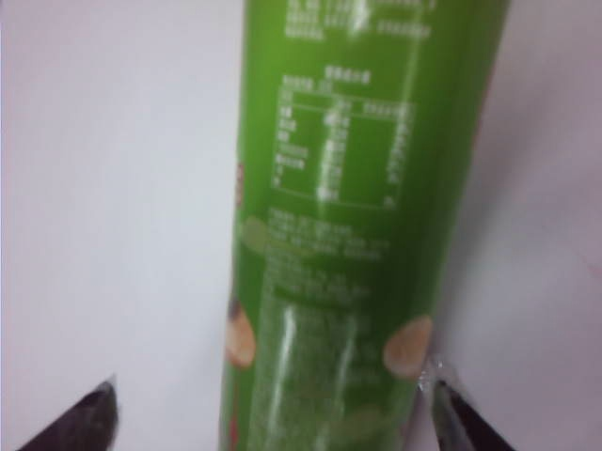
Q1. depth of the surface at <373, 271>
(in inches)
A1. 4.0

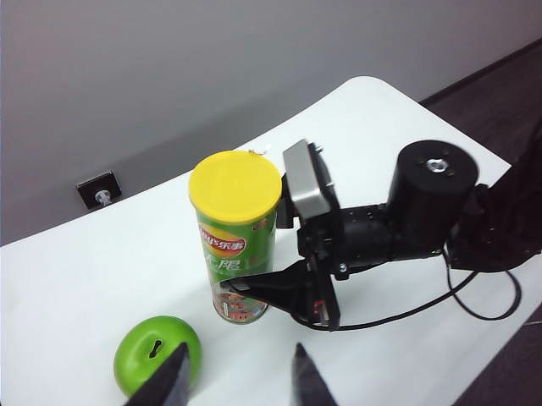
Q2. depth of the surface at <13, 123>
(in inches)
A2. 28.1

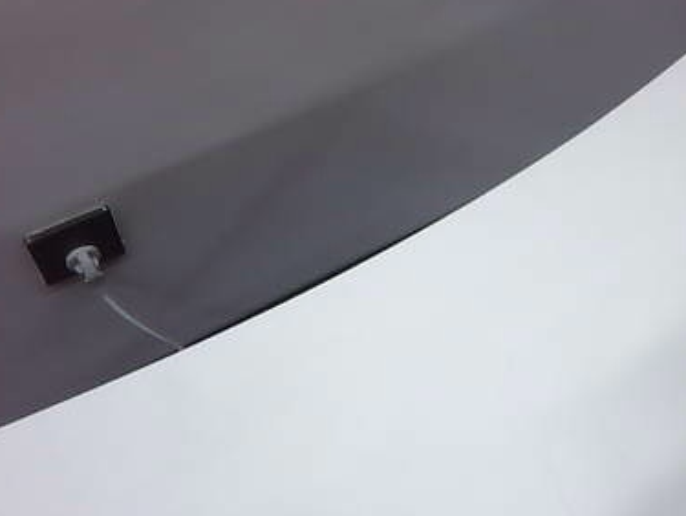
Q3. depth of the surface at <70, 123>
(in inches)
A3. 31.0

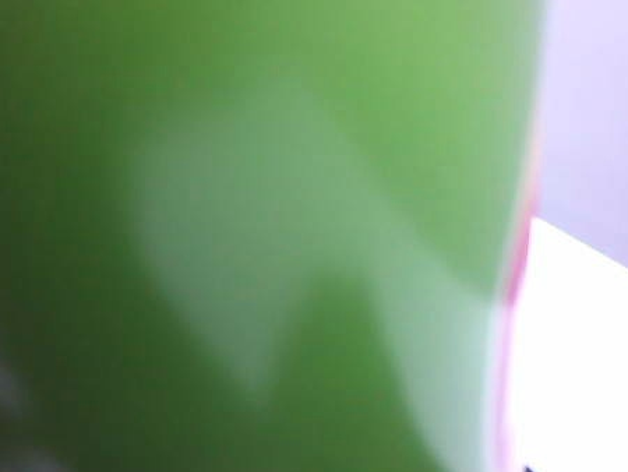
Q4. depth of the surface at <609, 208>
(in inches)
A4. 27.8

